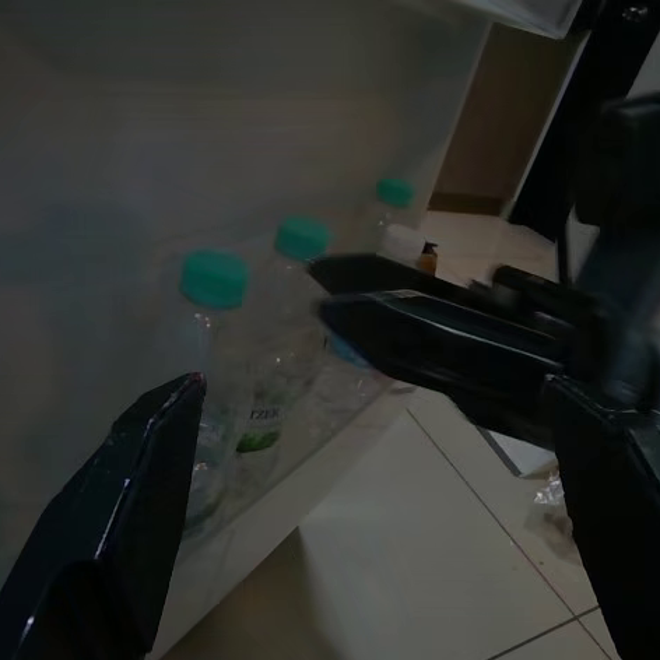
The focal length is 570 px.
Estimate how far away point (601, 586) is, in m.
0.082
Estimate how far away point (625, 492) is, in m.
0.077
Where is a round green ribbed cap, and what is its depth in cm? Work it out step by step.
Position in the image: (214, 276)
Edges: (180, 272), (246, 285)
Size in pixels = sqrt((246 - 180)^2 + (285 - 272)^2) = 67 px
Actual size: about 2.7 cm
Depth = focal length * actual size / size in pixels = 570 * 2.7 / 67 = 23.0 cm
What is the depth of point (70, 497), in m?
0.072
